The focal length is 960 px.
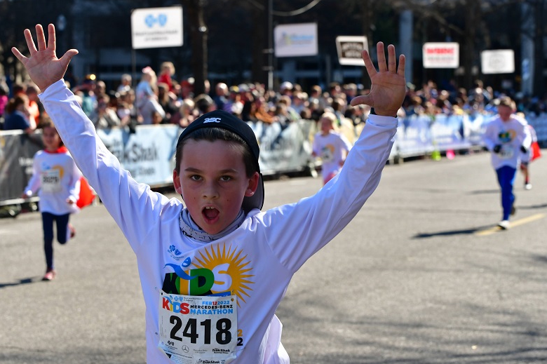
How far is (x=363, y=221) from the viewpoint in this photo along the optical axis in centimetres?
1408

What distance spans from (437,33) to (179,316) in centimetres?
6313

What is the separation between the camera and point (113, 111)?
17.2 meters

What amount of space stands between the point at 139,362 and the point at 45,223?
3817 mm

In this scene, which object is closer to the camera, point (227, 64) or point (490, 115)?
point (490, 115)

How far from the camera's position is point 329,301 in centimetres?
854

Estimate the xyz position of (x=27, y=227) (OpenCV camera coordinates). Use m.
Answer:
(-3.50, 0.65, 13.67)

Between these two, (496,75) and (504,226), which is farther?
(496,75)

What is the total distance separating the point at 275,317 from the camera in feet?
10.7

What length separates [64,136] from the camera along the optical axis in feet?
10.4

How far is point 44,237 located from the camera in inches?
380

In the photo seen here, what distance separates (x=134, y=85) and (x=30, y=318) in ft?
50.1

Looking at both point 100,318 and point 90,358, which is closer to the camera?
point 90,358

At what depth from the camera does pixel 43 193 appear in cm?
1002

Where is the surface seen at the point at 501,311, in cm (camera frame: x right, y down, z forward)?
(194, 110, 812)

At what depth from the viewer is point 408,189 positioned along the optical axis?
63.7ft

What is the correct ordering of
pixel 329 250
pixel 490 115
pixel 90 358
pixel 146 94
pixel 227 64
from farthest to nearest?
pixel 227 64, pixel 490 115, pixel 146 94, pixel 329 250, pixel 90 358

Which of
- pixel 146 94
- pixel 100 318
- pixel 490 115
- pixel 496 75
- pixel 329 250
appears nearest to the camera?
pixel 100 318

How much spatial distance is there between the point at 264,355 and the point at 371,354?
147 inches

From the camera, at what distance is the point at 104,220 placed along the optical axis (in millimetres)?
14190

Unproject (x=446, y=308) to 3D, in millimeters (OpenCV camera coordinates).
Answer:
(1492, 1090, 8238)

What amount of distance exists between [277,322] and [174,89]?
19108 millimetres

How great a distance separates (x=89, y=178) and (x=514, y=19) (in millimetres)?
59537
